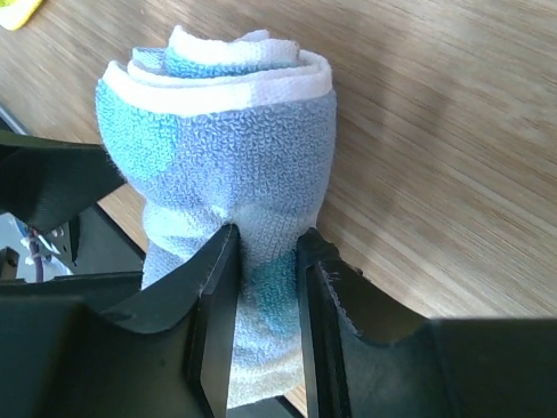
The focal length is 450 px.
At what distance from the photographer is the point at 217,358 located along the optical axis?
0.095 m

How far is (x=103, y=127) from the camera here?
0.130 m

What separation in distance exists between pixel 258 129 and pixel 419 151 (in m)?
0.055

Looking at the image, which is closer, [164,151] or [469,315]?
[164,151]

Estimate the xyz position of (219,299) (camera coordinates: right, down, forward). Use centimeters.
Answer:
(-1.3, 1.9, 9.6)

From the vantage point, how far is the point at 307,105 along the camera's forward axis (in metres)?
0.115

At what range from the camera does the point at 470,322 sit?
35mm

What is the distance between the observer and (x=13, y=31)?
0.319m

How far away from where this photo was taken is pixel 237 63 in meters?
0.113

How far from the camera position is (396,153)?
0.143m

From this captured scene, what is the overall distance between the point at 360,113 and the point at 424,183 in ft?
0.101

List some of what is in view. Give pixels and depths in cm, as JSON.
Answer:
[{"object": "blue towel", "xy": [219, 153], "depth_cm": 11.6}]

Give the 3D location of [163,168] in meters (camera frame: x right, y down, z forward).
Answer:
(-0.031, -0.011, 0.122)

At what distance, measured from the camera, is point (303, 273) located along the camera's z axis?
120 mm

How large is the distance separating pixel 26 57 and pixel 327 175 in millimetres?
292

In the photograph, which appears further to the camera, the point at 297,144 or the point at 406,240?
the point at 406,240
